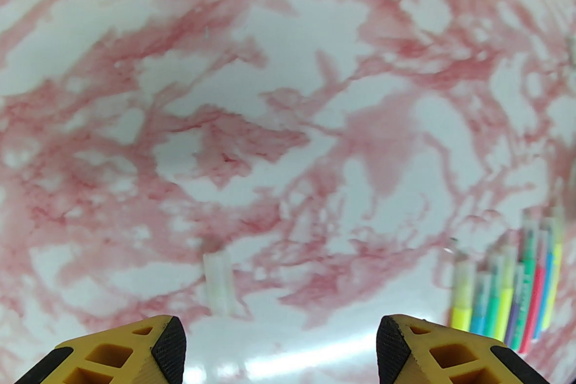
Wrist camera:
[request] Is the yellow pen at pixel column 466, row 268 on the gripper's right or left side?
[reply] Right
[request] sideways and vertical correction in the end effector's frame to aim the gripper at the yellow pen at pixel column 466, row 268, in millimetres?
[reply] Right 148 mm; down 77 mm
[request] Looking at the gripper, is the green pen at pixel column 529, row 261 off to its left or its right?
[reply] Right
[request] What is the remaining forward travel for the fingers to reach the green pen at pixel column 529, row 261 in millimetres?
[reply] 86 mm
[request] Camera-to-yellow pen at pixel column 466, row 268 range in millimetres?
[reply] 208 mm
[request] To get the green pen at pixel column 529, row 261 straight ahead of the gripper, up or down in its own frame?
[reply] Down
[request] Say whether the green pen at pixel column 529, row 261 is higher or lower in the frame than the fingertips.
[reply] Higher
